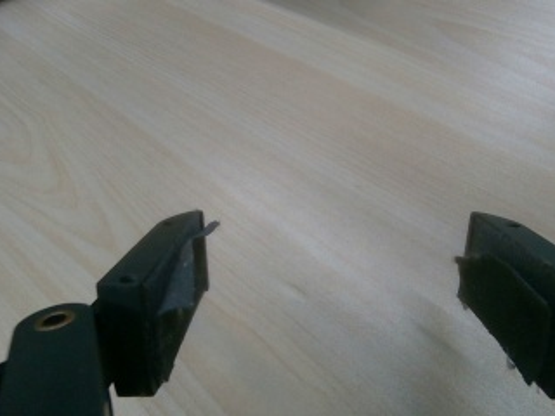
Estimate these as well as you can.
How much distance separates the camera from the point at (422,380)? 11.4 centimeters or so.
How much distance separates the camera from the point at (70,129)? 20.1 centimeters or so.
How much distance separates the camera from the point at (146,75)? 21.4 centimeters or so.
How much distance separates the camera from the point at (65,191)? 17.9 centimeters or so.
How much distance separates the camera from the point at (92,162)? 18.5 centimeters or so.
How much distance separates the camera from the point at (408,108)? 17.1 centimeters or so.
